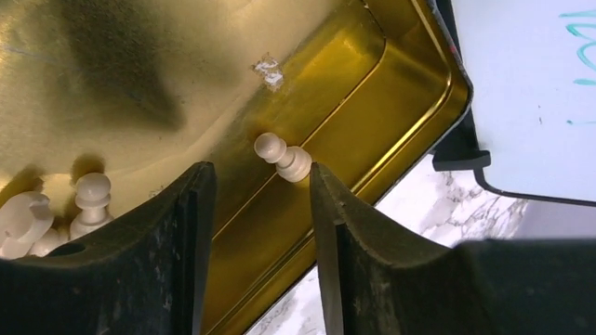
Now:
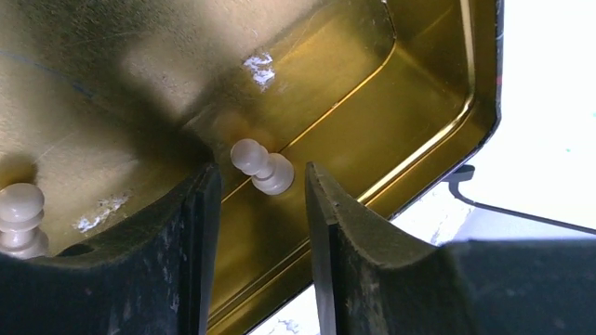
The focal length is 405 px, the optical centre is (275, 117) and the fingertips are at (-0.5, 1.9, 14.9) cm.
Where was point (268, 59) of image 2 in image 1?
[274, 63]
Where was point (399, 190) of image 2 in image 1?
[397, 164]
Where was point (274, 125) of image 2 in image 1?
[290, 120]
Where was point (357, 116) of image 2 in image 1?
[361, 108]
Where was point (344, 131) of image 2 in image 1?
[351, 121]
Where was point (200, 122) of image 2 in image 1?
[226, 119]
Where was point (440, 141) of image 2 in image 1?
[430, 116]
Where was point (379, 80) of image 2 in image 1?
[377, 75]
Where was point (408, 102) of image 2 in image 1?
[402, 89]
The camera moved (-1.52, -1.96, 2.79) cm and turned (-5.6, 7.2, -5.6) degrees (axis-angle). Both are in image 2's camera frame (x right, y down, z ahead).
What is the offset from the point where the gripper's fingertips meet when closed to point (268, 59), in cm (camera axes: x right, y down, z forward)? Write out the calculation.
Same point in image 1: (274, 63)
Lens distortion: small
Corrected for the turn = (274, 63) rotated by (5.6, -7.2, 5.6) degrees = (230, 19)
Disparity in y = 19 − 59 = -40 px
Pixels from centre = 19 − 117 = -98 px
Depth = (focal length × move down − pixels from centre × move ahead) ÷ disparity = (405 × (-1.96) − (-98) × 2.79) ÷ (-40) = (-793.8 − (-273.42)) ÷ (-40) = -520.38 ÷ (-40) = 13.0 cm
Right of the camera = (x − centre x) × depth ÷ focal length = (268 − 275) × 13.0 ÷ 405 = -0.2 cm
Down from the camera = (y − centre y) × depth ÷ focal length = (59 − 117) × 13.0 ÷ 405 = -1.9 cm
Offset = (right, down, depth) − fingertips = (-0.2, -1.9, 13.0) − (-0.5, 1.9, 14.9) = (0.3, -3.8, -1.9) cm
Between the fingers? no
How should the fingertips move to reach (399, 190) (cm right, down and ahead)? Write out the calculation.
Same point in image 1: (397, 164)
Lens distortion: small
Corrected for the turn = (397, 164) rotated by (5.6, -7.2, 5.6) degrees = (340, 132)
Disparity in x = 340 − 399 = -59 px
Pixels from centre = 340 − 275 = 65 px
Depth = (focal length × move right − pixels from centre × move ahead) ÷ disparity = (405 × (-1.52) − 65 × 2.79) ÷ (-59) = (-615.6 − 181.35) ÷ (-59) = -796.95 ÷ (-59) = 13.5 cm
Right of the camera = (x − centre x) × depth ÷ focal length = (399 − 275) × 13.5 ÷ 405 = 4.1 cm
Down from the camera = (y − centre y) × depth ÷ focal length = (190 − 117) × 13.5 ÷ 405 = 2.4 cm
Offset = (right, down, depth) − fingertips = (4.1, 2.4, 13.5) − (-0.5, 1.9, 14.9) = (4.6, 0.5, -1.4) cm
Between the fingers? maybe
